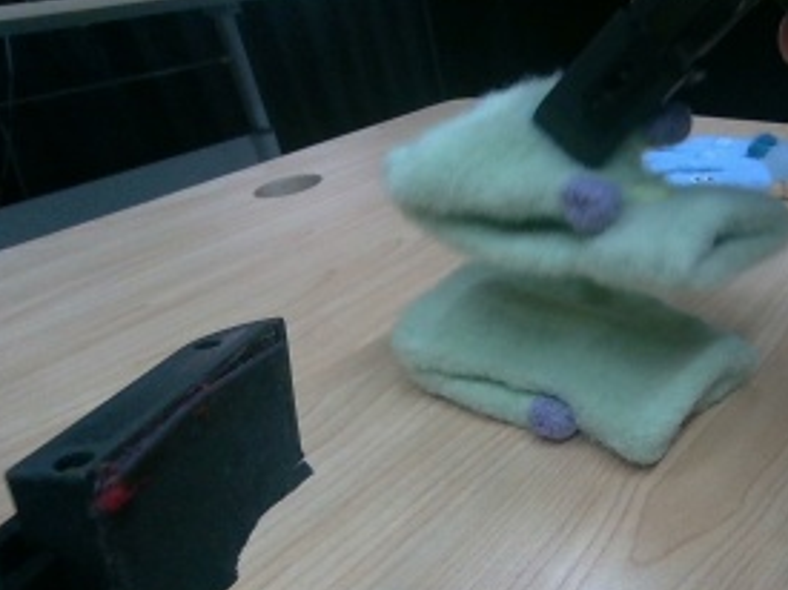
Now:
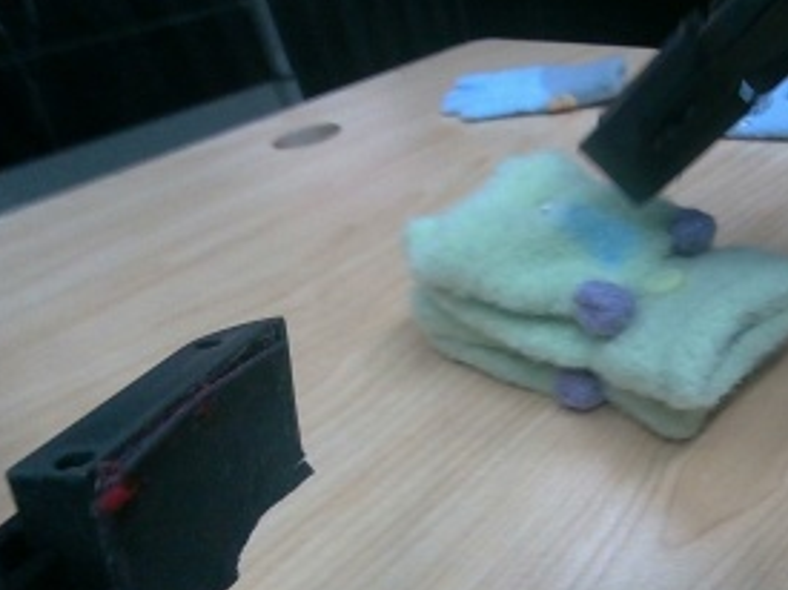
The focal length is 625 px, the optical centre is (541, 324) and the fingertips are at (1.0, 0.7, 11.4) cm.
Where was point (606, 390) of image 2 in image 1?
[579, 418]
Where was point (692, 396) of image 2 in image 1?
[661, 421]
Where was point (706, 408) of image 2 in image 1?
[671, 434]
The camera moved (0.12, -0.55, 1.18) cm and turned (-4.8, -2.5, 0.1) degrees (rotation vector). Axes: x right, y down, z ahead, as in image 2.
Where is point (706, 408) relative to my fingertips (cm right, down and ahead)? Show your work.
Same point in image 1: (671, 434)
Lens distortion: small
With the camera's turn undone = (671, 434) rotated by (4.8, 2.5, -0.1) degrees = (698, 381)
Shift in y = 381 - 408 = -27 px
Pixels from centre = 381 - 324 = 57 px
Depth = (focal length * move down - pixels from centre * move ahead) / shift = (625 * (-0.55) - 57 * 1.18) / (-27) = (-343.75 - 67.26) / (-27) = -411.01 / (-27) = 15.2 cm
Right of the camera = (x - centre x) * depth / focal length = (706 - 541) * 15.2 / 625 = 4.0 cm
Down from the camera = (y - centre y) * depth / focal length = (408 - 324) * 15.2 / 625 = 2.0 cm
Offset = (right, down, depth) - fingertips = (4.0, 2.0, 15.2) - (1.0, 0.7, 11.4) = (3.0, 1.3, 3.8) cm
Would the fingertips close on that exact spot? no
